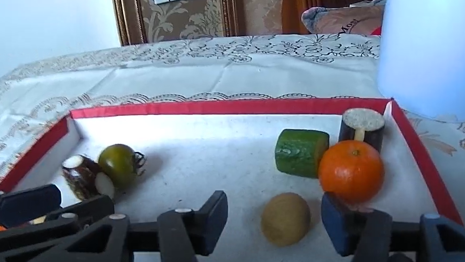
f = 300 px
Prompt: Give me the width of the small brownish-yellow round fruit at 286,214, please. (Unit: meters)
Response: roughly 0.031 meters

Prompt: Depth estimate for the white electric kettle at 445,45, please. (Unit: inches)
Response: The depth is 10.0 inches.

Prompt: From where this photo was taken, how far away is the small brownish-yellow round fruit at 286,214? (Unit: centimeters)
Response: That's 16.1 centimeters.

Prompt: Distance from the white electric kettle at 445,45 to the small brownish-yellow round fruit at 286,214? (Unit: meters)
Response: The distance is about 0.226 meters.

